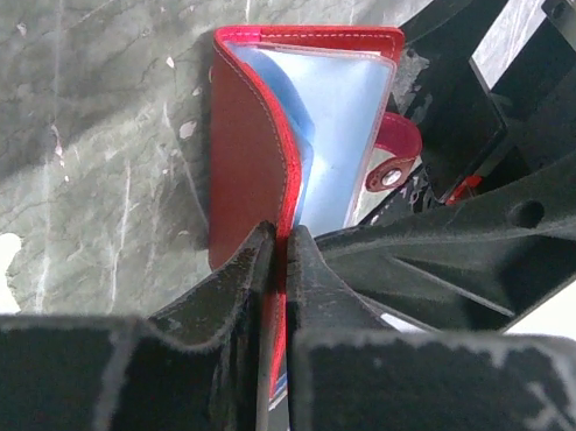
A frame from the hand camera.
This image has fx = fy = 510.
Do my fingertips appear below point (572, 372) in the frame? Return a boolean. False.
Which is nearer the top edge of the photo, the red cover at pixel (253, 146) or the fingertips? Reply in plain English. The red cover at pixel (253, 146) is closer to the top edge than the fingertips.
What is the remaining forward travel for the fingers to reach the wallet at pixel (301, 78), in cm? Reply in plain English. The approach-axis offset between the TCP and the wallet at pixel (301, 78) is 5.9 cm.
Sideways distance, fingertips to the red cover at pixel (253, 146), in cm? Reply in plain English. The TCP must translate sideways to align with the red cover at pixel (253, 146), by 1.1 cm left.
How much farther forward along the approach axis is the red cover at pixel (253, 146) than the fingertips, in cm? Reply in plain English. The gripper's remaining advance to be level with the red cover at pixel (253, 146) is 3.2 cm.
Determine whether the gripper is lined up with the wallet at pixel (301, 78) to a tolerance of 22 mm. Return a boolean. True
